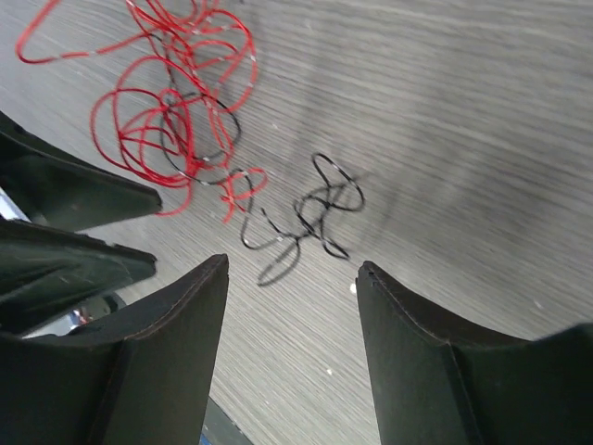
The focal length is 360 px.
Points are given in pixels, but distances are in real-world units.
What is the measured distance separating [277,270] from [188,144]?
10.5 cm

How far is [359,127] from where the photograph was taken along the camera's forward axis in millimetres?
164

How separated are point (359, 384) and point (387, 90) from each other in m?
0.15

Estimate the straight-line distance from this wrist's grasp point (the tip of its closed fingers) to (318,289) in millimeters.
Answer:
61

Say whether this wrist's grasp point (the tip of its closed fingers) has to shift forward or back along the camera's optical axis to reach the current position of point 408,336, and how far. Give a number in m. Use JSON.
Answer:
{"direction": "back", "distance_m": 0.069}

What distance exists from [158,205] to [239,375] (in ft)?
0.48

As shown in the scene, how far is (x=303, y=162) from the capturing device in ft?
0.62

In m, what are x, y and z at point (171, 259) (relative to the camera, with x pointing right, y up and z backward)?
(-0.105, -0.031, -0.302)

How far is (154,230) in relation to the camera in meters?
0.31

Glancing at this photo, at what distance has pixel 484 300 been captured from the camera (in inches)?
5.83

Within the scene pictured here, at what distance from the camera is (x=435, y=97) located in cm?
14.1

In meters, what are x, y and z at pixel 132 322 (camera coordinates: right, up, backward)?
(-0.037, -0.022, -0.080)

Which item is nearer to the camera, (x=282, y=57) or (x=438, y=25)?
(x=438, y=25)

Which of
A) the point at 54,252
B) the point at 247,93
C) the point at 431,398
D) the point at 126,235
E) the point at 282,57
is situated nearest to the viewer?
the point at 431,398

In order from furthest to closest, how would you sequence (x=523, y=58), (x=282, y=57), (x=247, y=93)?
(x=247, y=93)
(x=282, y=57)
(x=523, y=58)

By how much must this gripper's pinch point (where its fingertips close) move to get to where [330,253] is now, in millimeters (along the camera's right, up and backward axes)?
(20, 1, -44)

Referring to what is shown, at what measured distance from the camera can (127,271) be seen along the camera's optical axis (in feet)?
0.59

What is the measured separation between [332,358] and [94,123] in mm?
294

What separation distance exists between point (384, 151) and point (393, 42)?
0.144 ft

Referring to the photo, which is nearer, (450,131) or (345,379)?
(450,131)

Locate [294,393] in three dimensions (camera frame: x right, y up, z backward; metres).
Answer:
(-0.002, -0.115, -0.243)

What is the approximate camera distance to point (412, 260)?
0.16 metres

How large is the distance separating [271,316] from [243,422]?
0.395 ft

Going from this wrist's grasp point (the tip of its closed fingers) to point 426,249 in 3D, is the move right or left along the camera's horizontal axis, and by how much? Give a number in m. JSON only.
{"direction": "right", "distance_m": 0.059}

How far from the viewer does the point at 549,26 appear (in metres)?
0.11

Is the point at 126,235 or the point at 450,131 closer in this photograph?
the point at 450,131

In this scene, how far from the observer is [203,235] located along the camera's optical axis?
0.26 meters
